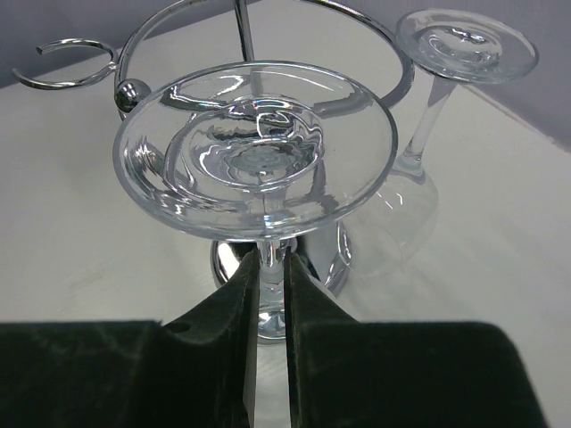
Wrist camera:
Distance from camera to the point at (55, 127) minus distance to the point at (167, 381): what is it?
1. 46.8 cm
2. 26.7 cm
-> 1
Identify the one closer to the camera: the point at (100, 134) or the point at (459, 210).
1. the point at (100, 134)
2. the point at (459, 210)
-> 2
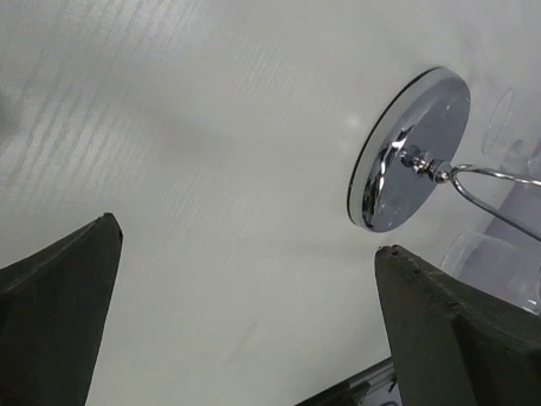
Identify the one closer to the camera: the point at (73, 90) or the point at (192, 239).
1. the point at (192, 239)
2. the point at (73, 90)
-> 2
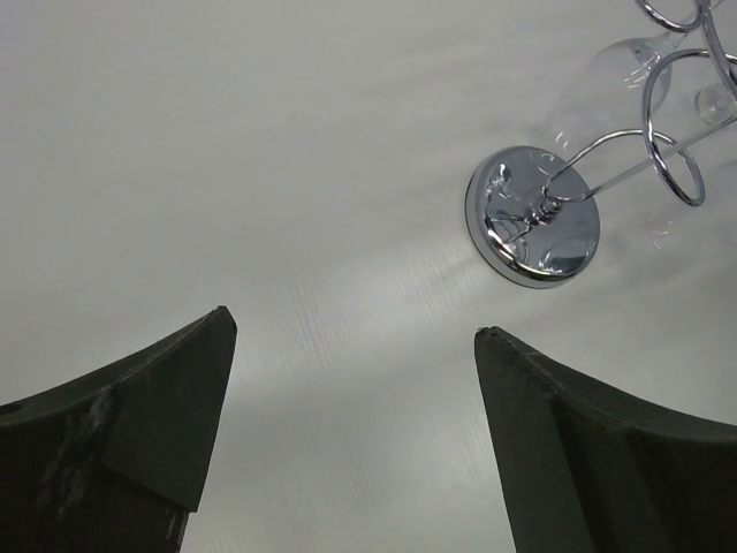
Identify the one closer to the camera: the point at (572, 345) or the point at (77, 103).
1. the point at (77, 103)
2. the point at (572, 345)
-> 1
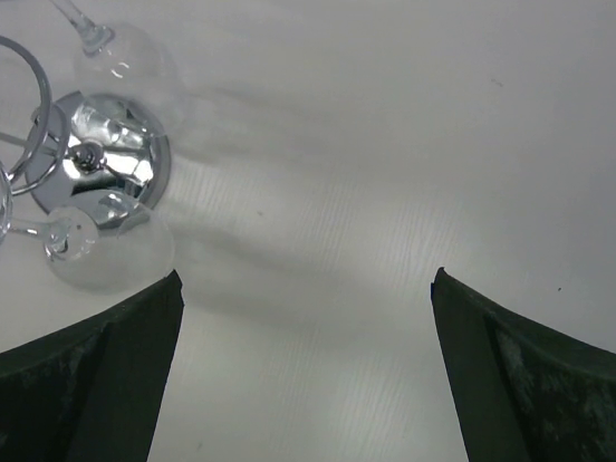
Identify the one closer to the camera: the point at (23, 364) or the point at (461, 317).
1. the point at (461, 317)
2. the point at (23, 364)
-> 2
